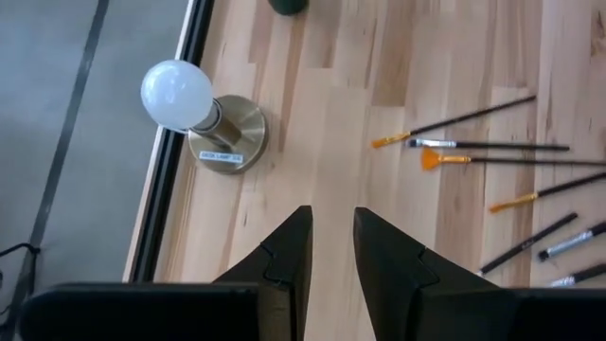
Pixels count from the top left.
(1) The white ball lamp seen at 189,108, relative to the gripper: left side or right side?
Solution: left
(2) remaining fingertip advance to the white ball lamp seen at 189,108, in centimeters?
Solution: 16.3
